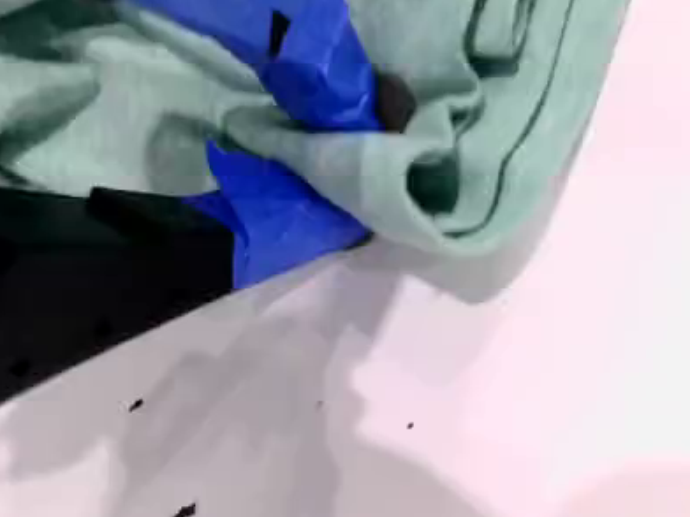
How far into the scene is the spot at column 585, row 326, counting from the camera? Estimated at 11.9 cm.
What is the depth value of the spot at column 613, row 433? About 11.5 cm.
How much distance lies between the spot at column 490, row 145 and the spot at column 608, row 438, point to point? Around 5.3 cm.
distance from camera to the spot at column 490, row 145? It's roughly 11.2 cm from the lens.
